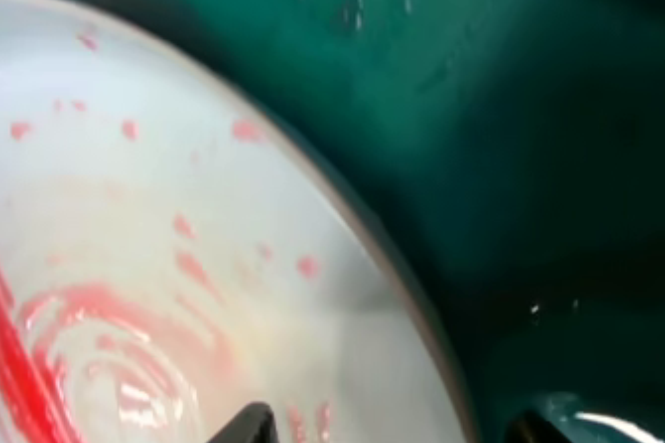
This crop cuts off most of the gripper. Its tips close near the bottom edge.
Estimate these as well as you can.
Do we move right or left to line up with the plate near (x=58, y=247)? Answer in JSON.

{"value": "left"}

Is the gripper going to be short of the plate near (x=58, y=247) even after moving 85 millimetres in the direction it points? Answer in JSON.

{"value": false}

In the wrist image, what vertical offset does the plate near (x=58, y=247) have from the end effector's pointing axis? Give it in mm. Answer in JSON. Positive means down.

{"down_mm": -5}

